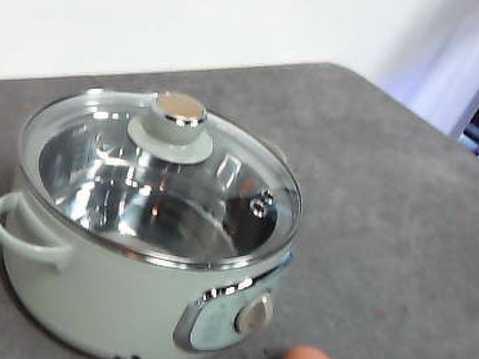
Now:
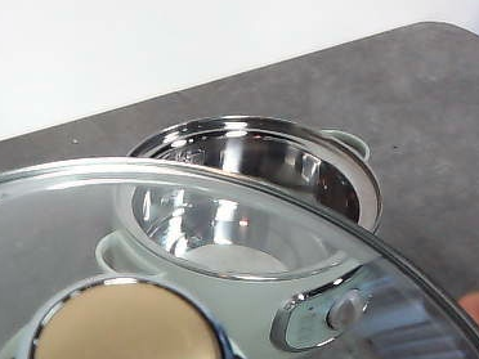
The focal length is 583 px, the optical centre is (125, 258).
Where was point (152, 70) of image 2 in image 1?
[68, 46]
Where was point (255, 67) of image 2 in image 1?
[170, 69]
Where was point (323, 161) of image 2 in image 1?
[244, 164]
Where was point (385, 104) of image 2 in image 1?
[290, 129]
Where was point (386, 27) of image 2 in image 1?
[294, 60]
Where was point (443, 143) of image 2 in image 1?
[339, 174]
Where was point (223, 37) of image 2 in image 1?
[144, 30]
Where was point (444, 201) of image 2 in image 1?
[338, 227]
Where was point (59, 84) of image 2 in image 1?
out of view
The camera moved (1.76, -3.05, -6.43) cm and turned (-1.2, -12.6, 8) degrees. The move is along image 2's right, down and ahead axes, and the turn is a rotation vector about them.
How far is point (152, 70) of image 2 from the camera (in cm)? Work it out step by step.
In image 1: (68, 46)
Lens distortion: small
Without the rotation = (68, 46) rotated by (1.2, 12.6, -8) degrees = (166, 34)
Disparity in y = 34 - 70 = -36 px
Pixels from centre = 34 - 258 = -224 px
Depth = (focal length · move down - pixels from centre · move ahead) / disparity = (583 · (-3.05) - (-224) · (-6.43)) / (-36) = (-1778.15 - 1440.32) / (-36) = -3218.47 / (-36) = 89.4 cm
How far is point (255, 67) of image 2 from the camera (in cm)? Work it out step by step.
In image 1: (170, 69)
Lens distortion: small
Without the rotation = (170, 69) rotated by (1.2, 12.6, -8) degrees = (274, 34)
Disparity in y = 34 - 67 = -33 px
Pixels from centre = 34 - 258 = -224 px
Depth = (focal length · move down - pixels from centre · move ahead) / disparity = (583 · (-3.05) - (-224) · (-6.43)) / (-33) = (-1778.15 - 1440.32) / (-33) = -3218.47 / (-33) = 97.5 cm
